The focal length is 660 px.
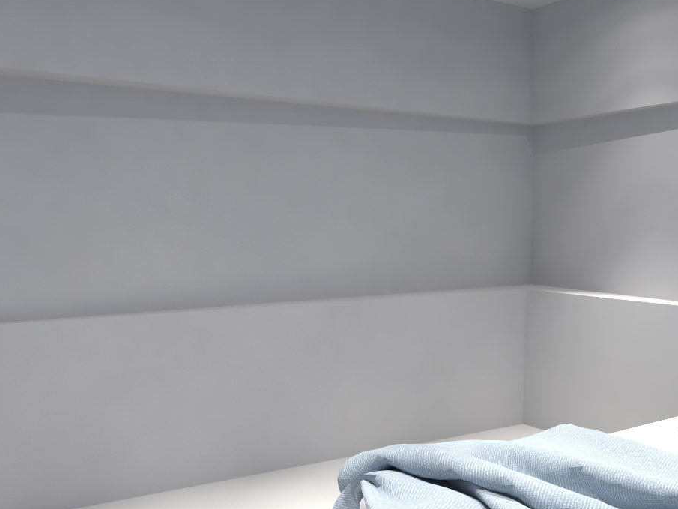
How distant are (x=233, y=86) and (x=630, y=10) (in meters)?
2.33

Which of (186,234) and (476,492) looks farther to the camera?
(186,234)

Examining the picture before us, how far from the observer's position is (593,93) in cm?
406

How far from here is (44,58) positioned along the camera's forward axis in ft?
9.49

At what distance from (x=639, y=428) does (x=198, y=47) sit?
107 inches

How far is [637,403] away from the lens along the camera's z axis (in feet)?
12.3

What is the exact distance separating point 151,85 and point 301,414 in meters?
1.88

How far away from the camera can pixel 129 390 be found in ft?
10.6

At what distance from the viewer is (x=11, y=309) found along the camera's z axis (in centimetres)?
303

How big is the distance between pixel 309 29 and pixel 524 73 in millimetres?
1632

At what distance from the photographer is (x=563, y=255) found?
442cm

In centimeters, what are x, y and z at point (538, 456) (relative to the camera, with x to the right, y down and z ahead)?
(69, 70, 228)

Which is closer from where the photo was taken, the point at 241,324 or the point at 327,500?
the point at 327,500

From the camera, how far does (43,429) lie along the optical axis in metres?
3.05

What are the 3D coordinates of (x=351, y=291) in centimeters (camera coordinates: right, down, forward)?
(8, 22, 394)

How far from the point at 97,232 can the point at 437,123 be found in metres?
2.17

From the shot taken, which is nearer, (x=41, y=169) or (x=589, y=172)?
(x=41, y=169)

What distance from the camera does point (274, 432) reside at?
3581 millimetres

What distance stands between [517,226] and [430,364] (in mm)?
1230

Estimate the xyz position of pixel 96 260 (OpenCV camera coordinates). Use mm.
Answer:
(-1166, 29, 3202)

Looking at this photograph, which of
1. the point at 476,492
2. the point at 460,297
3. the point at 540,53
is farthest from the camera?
the point at 540,53

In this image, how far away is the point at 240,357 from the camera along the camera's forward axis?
11.4 feet

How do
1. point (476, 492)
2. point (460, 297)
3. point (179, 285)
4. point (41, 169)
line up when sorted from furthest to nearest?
point (460, 297), point (179, 285), point (41, 169), point (476, 492)
